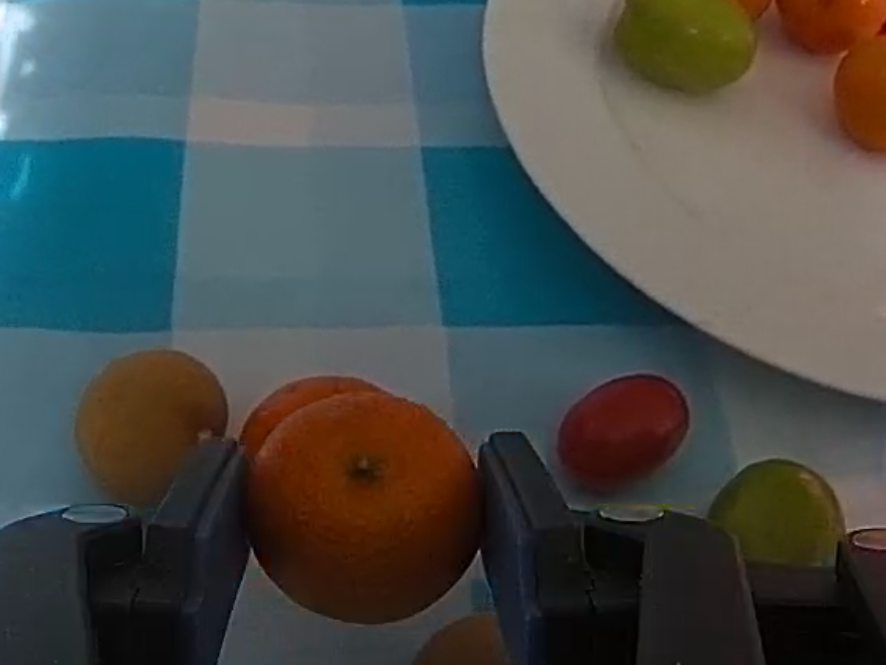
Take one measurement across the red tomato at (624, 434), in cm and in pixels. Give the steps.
Real span ~ 1.9 cm
Opposite edges: (600, 385), (644, 475)
Span in pixels = sqrt((644 - 600)**2 + (475 - 385)**2) = 100 px
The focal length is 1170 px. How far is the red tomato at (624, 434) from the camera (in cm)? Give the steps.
Depth = focal length * real span / span in pixels = 1170 * 1.9 / 100 = 22.2 cm
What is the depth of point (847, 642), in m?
0.086
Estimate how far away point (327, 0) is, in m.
0.325
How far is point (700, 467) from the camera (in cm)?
22.2
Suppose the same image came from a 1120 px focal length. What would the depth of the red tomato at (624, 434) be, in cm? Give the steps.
Depth = focal length * real span / span in pixels = 1120 * 1.9 / 100 = 21.3 cm
